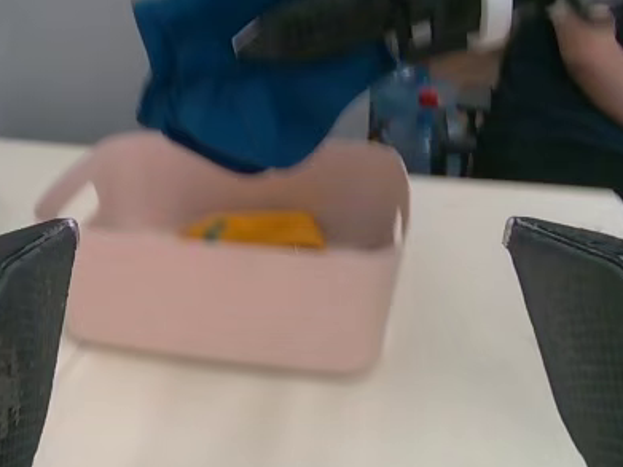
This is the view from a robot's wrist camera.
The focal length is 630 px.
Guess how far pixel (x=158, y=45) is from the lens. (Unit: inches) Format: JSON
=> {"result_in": 10.4}
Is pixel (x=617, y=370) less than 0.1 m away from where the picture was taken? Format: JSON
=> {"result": true}
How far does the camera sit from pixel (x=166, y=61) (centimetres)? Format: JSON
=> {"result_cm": 26.7}
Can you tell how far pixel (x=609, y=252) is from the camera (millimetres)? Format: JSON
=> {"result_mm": 82}
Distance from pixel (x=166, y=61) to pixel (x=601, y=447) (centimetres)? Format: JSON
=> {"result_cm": 23.1}
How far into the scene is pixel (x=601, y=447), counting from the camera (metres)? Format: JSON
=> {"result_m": 0.085}
